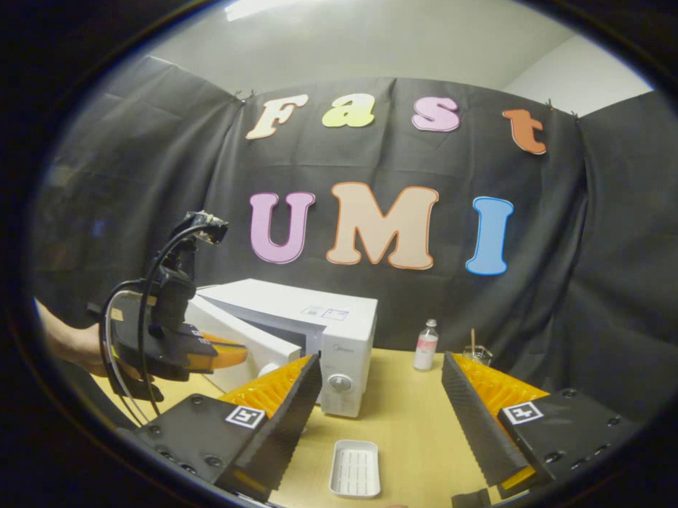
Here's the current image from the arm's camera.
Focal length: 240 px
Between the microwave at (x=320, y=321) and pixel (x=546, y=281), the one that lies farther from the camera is pixel (x=546, y=281).
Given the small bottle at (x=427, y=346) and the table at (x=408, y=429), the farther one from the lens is the small bottle.
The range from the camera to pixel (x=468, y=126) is 68.9 cm.
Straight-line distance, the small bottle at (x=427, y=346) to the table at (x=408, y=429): 31.5 cm.
